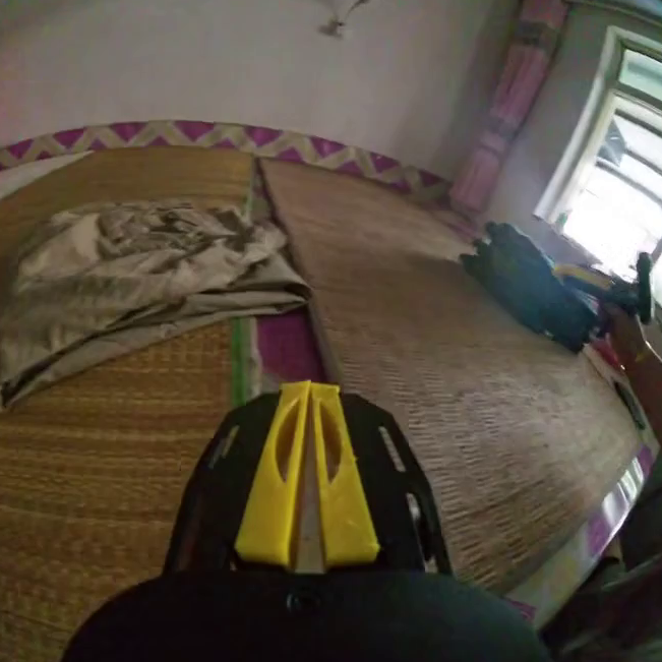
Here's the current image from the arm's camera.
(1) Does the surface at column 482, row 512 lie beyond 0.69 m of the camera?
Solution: No
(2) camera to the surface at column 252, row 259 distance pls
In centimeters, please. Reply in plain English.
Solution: The estimated depth of the surface at column 252, row 259 from the camera is 44.4 cm.
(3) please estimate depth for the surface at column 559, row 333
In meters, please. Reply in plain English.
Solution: In this image, the depth of the surface at column 559, row 333 is roughly 0.747 m.
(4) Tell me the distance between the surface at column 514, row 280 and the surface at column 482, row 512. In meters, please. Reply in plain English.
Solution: Measured point to point, the surface at column 514, row 280 and the surface at column 482, row 512 are 0.760 m apart.
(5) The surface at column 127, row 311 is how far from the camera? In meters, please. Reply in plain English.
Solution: Along the camera's viewing axis, the surface at column 127, row 311 is 0.301 m out.
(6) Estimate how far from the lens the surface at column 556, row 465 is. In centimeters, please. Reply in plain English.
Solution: In camera coordinates, the surface at column 556, row 465 has a depth of 37.7 cm.
